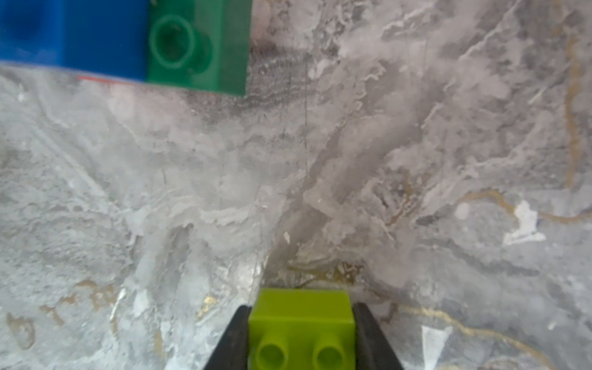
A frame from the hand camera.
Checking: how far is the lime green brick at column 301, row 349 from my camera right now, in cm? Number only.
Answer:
8.4
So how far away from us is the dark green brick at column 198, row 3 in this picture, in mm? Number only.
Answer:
57
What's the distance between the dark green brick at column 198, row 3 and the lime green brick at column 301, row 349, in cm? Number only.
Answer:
8.5
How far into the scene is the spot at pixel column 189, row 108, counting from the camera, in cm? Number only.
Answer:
10.2
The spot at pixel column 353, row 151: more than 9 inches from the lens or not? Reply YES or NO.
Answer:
NO
